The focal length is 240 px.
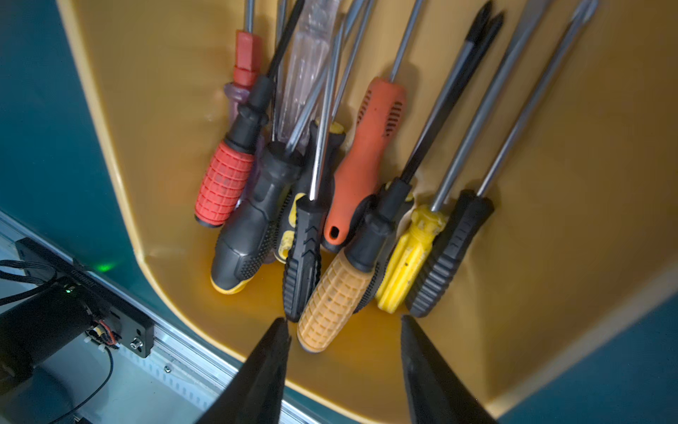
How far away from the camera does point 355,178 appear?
0.112 metres

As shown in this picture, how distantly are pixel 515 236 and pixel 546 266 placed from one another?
0.059 ft

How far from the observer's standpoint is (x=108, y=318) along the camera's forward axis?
0.284 m

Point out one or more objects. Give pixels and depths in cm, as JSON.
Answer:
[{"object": "amber screwdriver", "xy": [334, 305], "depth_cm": 11.2}]

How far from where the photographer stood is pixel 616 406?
144 millimetres

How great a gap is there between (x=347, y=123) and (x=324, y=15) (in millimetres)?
45

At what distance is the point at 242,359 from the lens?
0.121 meters

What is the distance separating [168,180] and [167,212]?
1.5 cm

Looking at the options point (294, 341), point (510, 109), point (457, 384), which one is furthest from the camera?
point (294, 341)

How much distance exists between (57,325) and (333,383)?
1.103 ft

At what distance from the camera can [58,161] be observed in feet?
0.713

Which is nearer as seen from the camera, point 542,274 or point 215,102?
point 542,274

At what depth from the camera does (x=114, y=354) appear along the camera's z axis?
0.341m

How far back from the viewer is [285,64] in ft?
0.373

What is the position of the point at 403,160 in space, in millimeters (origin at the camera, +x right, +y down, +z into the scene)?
(34, -22, 126)

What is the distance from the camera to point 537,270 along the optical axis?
0.265 ft

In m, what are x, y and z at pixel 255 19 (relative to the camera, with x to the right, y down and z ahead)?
(-0.039, -0.083, 0.114)
